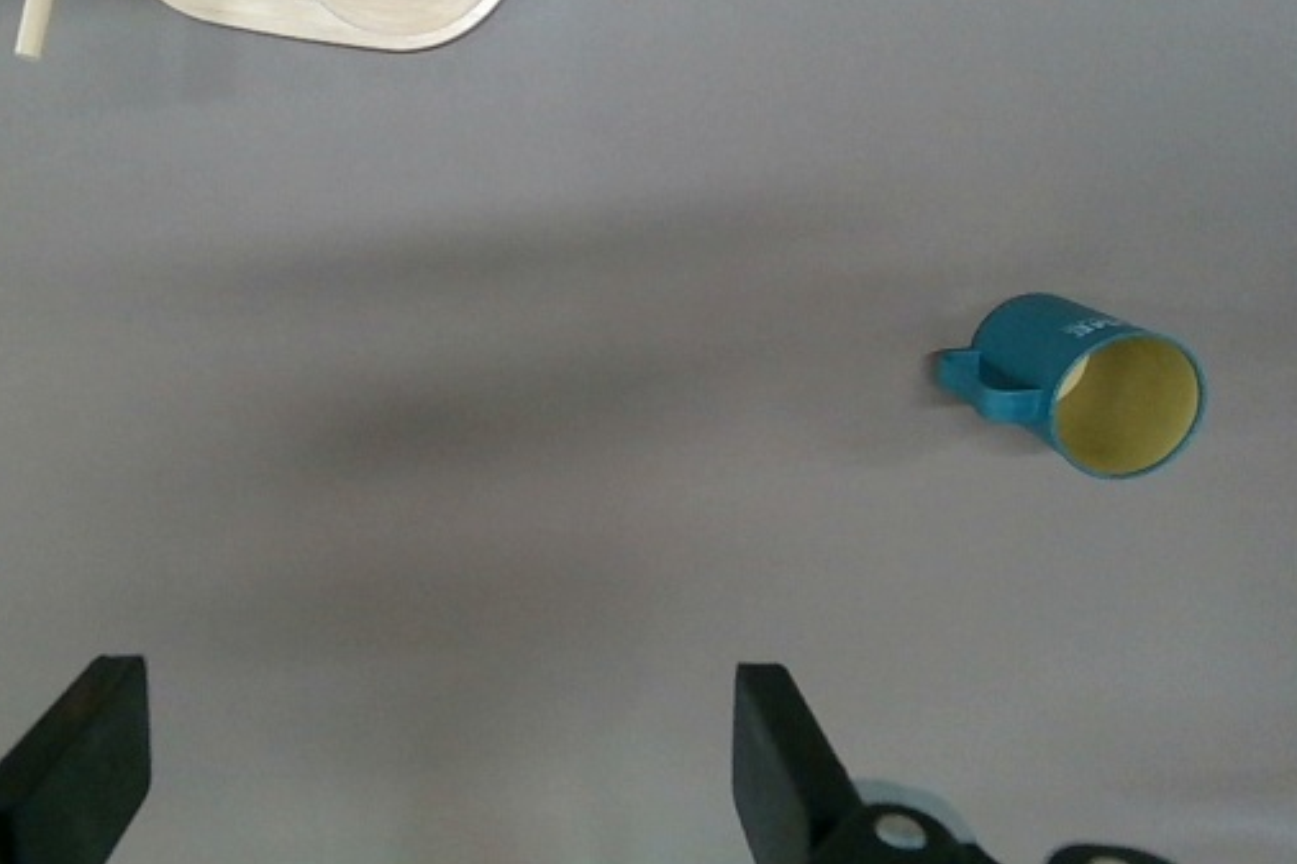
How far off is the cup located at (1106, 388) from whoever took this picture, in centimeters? About 56 centimeters from the camera.
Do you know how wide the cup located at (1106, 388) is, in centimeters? I'd say 7 centimeters.
